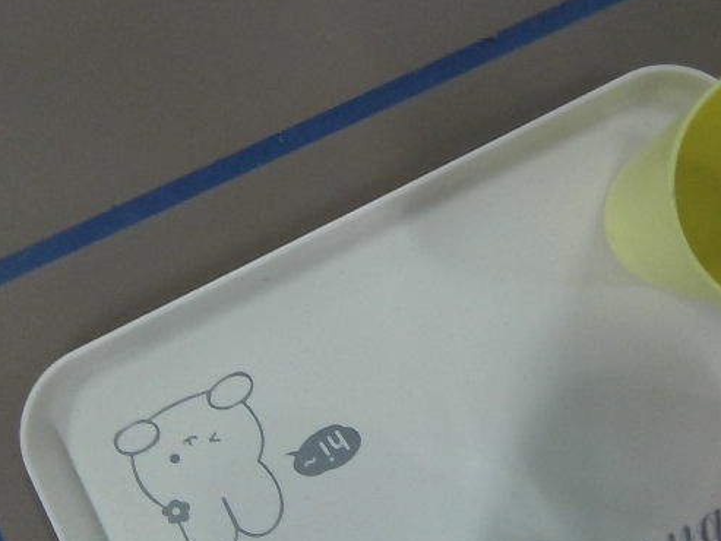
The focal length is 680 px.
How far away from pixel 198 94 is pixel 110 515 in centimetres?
17.2

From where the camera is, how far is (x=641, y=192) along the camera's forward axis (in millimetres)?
218

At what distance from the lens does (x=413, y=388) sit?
27.0 cm

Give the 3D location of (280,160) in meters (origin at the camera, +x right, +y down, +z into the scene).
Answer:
(-0.033, -0.045, 0.275)

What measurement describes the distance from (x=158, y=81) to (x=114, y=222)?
61mm

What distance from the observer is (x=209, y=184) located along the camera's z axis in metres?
0.275

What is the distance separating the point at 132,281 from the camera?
0.900ft

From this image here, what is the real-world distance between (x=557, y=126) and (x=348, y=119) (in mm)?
83

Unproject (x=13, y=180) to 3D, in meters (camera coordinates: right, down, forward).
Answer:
(-0.143, -0.037, 0.276)

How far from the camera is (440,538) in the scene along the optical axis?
26.8 cm

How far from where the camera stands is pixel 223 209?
0.902 ft

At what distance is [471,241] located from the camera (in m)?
0.271

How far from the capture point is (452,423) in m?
0.269

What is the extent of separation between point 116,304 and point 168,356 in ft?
0.100

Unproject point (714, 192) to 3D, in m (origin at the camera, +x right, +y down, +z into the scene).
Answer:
(0.138, -0.031, 0.266)

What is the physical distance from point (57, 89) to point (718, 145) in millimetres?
260

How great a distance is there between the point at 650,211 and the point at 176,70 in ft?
0.620

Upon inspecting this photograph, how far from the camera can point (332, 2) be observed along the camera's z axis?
0.277 m
